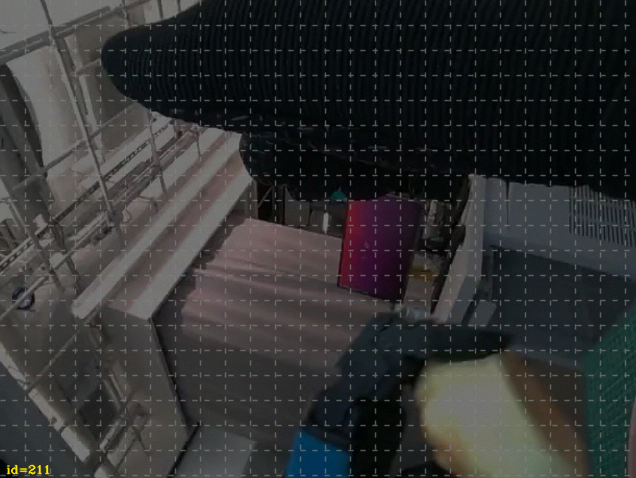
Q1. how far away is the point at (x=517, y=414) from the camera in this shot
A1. 6.1 in from the camera.

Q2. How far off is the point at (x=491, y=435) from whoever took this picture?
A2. I'd estimate 6.2 in.

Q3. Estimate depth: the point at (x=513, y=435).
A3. The camera is 6.1 in from the point at (x=513, y=435).

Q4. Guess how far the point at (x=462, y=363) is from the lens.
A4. It's about 6.8 in away.

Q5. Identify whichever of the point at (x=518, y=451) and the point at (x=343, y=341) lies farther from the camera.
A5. The point at (x=343, y=341) is more distant.

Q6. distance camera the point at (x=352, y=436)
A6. The depth is 7.1 in.

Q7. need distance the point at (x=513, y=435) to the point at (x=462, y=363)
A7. Estimated: 1.2 in.

